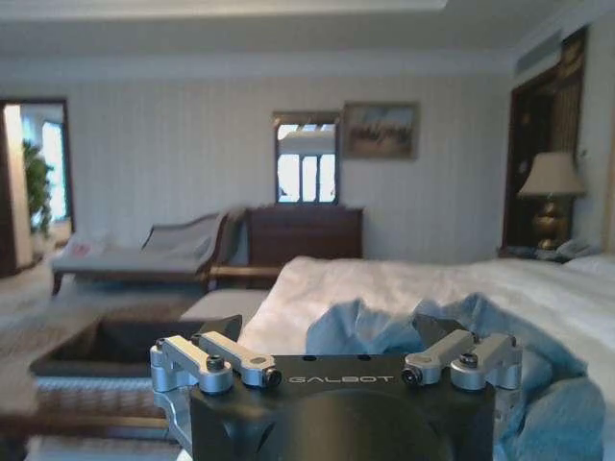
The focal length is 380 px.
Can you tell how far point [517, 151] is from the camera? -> About 384.3 cm.
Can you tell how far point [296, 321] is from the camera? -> About 121.7 cm.
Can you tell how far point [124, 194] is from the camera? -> About 424.6 cm.
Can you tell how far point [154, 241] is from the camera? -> About 417.3 cm.
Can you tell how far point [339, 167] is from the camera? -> About 409.7 cm.
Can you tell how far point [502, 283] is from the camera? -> About 172.7 cm.
